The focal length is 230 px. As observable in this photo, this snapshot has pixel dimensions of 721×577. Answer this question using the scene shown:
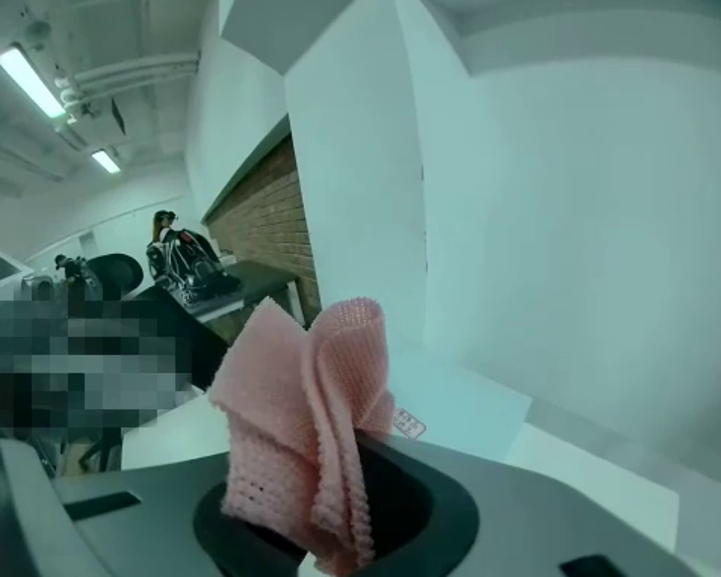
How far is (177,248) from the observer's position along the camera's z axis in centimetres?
114.5

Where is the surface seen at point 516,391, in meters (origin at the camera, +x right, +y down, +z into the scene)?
(0.238, 0.151, 0.287)

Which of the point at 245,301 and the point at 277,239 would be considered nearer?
the point at 245,301

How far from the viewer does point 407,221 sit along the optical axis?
36.7 centimetres

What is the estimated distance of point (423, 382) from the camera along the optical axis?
0.341 metres

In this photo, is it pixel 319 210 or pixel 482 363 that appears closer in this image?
pixel 482 363

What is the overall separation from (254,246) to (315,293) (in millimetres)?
974

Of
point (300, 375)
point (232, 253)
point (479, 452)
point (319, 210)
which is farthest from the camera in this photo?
point (232, 253)

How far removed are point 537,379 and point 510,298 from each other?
0.416 ft

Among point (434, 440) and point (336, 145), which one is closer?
point (434, 440)

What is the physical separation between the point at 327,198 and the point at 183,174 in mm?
5424

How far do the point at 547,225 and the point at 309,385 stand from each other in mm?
293

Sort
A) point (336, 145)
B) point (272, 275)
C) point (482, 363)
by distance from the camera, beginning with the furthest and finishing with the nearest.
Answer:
point (272, 275)
point (336, 145)
point (482, 363)

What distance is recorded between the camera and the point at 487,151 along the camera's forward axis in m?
0.245

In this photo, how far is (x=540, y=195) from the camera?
0.708ft

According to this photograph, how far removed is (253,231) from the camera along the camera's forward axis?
5.715 ft

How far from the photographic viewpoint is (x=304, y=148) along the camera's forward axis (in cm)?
53.5

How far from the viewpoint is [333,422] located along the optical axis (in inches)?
3.00

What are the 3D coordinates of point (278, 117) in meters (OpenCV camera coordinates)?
(-0.274, -0.601, 0.681)

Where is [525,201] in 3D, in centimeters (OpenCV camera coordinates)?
(19.1, -10.5, 23.1)

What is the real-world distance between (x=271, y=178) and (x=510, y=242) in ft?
4.258

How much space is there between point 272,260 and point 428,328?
4.656ft

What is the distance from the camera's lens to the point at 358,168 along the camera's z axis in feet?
1.358
